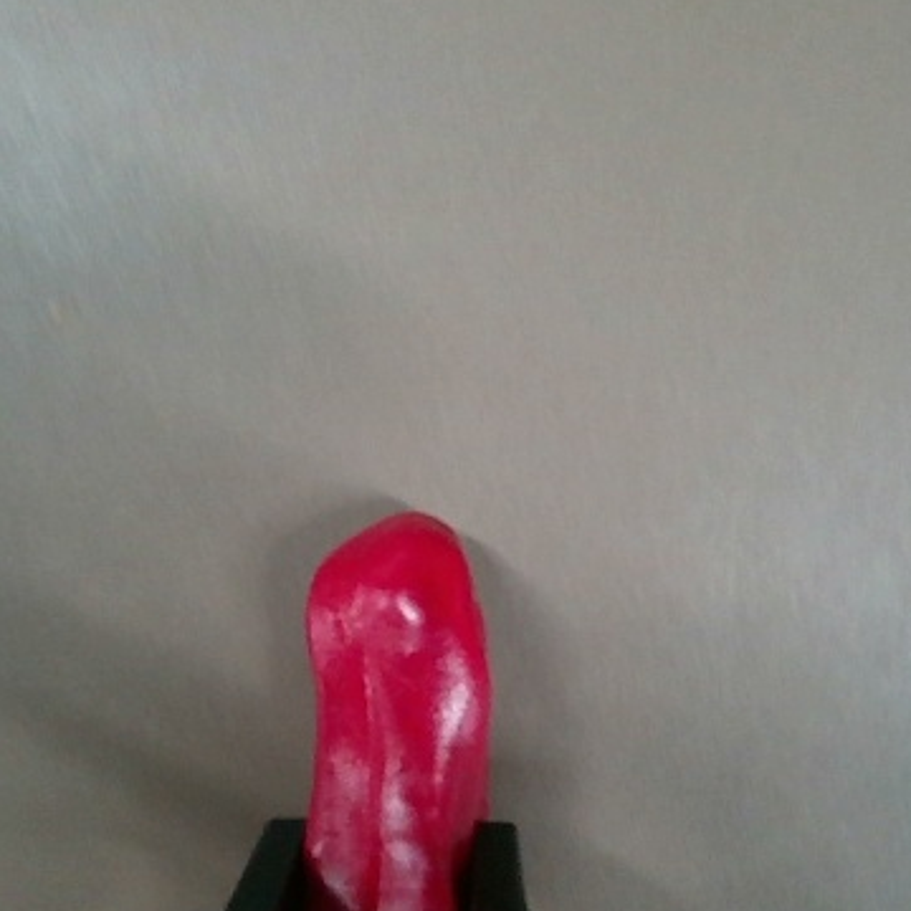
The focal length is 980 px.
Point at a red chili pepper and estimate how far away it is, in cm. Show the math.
Position in the image: (396, 623)
Edge pixels: (306, 825), (470, 836)
Size in the image = sqrt((470 - 306)**2 + (836 - 825)**2) = 164 px
Actual size ~ 2.3 cm
Depth = focal length * actual size / size in the image = 980 * 2.3 / 164 = 13.7 cm
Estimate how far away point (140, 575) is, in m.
0.163
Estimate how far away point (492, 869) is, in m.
0.142
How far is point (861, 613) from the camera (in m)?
0.161
